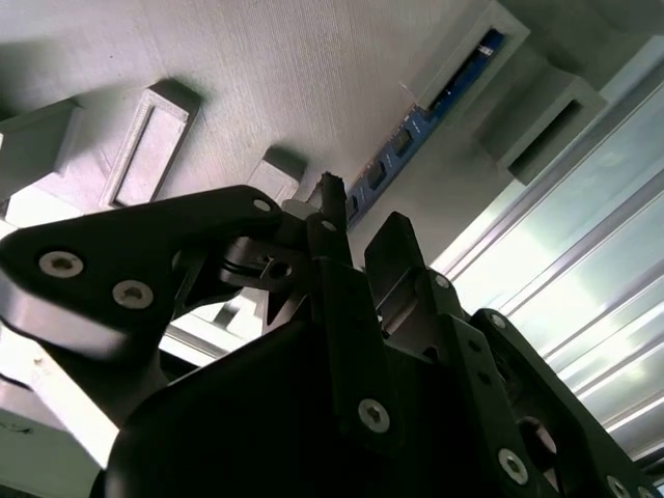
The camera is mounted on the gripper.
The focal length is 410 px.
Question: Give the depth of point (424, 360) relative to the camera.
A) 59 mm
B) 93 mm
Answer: B) 93 mm

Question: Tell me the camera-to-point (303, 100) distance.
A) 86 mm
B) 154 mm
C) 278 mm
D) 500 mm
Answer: B) 154 mm

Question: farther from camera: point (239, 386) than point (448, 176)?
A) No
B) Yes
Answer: A) No

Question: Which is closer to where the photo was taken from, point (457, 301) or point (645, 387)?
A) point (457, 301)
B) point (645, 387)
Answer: A) point (457, 301)

